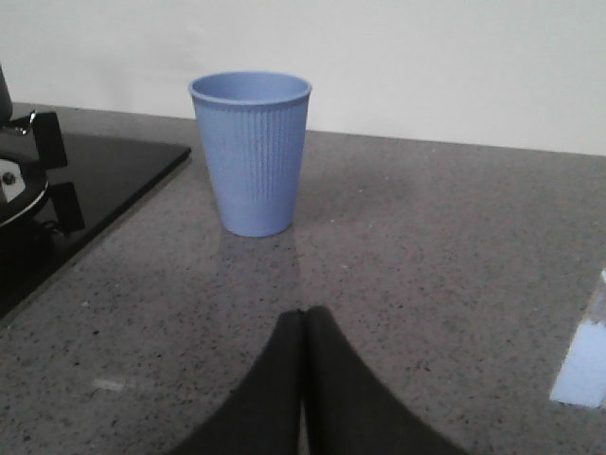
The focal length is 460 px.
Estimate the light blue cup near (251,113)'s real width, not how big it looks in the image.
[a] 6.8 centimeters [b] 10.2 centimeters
a
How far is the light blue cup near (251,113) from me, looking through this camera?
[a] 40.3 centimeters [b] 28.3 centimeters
b
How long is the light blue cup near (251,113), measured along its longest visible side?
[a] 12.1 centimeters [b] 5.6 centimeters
a
